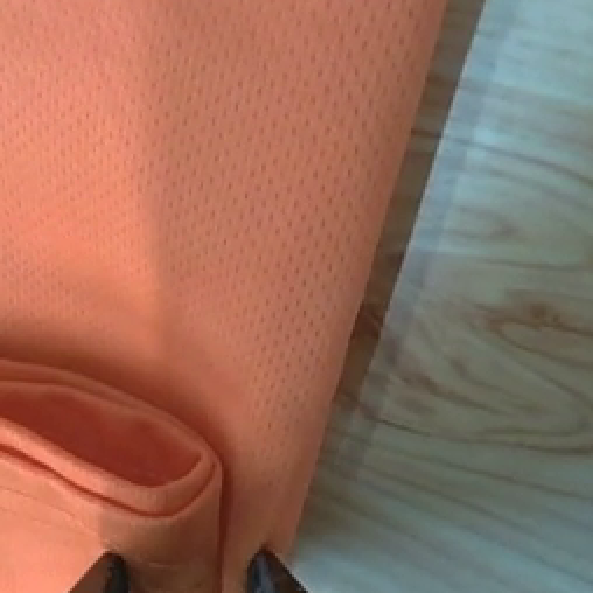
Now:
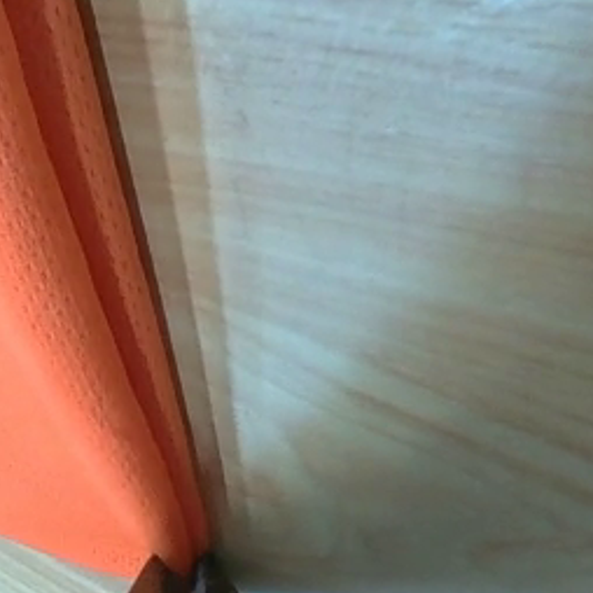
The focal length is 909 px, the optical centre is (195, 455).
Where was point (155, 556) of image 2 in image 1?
on the gripper
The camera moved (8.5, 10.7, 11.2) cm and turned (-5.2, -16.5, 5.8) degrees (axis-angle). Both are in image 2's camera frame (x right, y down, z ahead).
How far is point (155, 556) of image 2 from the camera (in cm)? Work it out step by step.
In image 1: it moves with the camera, so can't triangulate
Depth ≈ 13.9 cm
